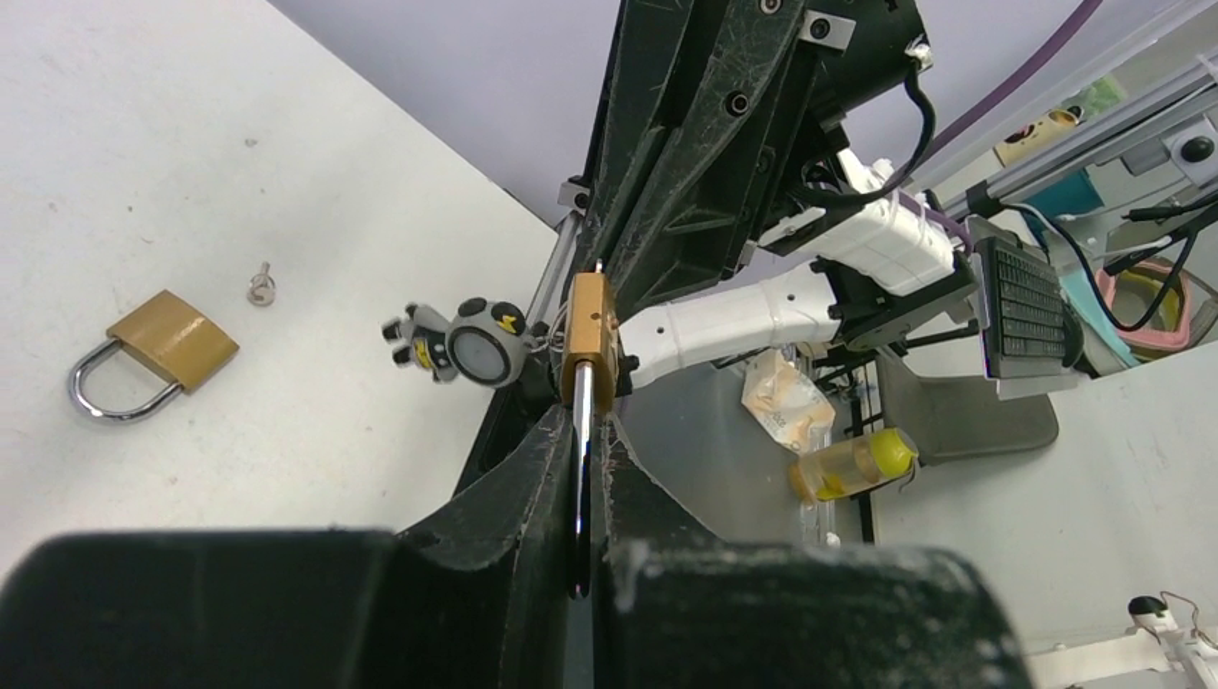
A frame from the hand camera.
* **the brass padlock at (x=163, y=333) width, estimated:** 6 centimetres
